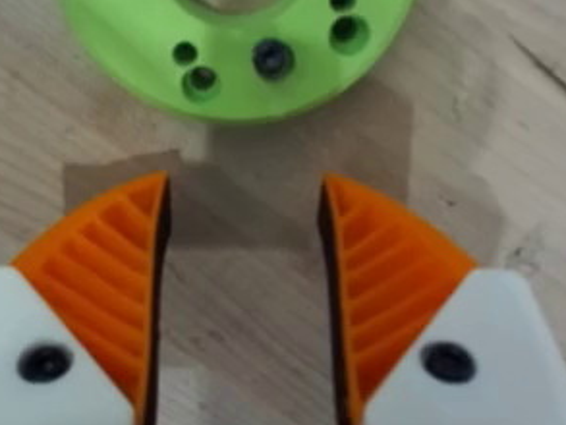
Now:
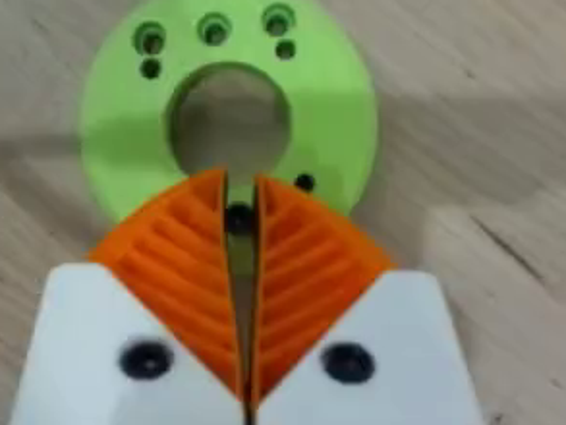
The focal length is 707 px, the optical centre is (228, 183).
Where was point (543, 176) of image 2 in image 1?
out of view
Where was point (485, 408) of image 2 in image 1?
[504, 243]
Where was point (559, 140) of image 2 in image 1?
out of view
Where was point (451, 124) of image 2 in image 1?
out of view
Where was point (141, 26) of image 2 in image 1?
out of view
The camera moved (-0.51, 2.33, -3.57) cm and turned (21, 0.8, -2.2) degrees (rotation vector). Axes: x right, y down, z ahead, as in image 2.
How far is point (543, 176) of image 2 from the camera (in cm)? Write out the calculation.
Match in image 1: out of view, so can't triangulate
Estimated depth ≈ 22.7 cm
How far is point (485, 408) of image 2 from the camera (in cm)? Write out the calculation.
Match in image 1: (504, 243)
Lens distortion: small
Without the rotation = (504, 243) rotated by (-21, -0.8, 2.2) degrees = (514, 536)
Parallax in y = 536 − 408 = 128 px
Pixels from centre = 536 − 183 = 353 px
Depth = (focal length × move down − pixels from centre × move ahead) ÷ parallax = (707 × 2.33 − 353 × (-3.57)) ÷ 128 = (1647.31 − (-1260.21)) ÷ 128 = 2907.52 ÷ 128 = 22.7 cm
